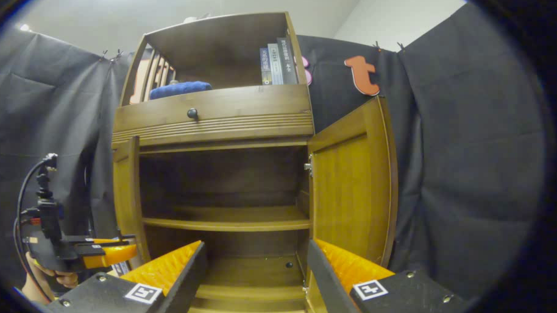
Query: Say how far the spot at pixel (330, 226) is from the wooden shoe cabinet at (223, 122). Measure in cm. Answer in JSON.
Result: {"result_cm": 34.3}
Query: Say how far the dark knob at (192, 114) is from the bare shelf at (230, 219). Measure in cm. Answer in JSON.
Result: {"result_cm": 33.7}
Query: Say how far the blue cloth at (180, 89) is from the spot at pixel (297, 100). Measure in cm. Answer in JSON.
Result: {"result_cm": 32.5}
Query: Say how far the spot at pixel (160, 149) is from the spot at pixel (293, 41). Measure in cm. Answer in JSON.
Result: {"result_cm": 54.8}
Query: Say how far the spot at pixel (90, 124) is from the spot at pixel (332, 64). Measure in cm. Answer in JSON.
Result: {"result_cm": 129.0}
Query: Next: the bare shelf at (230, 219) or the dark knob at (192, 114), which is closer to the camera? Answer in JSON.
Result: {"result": "dark knob"}
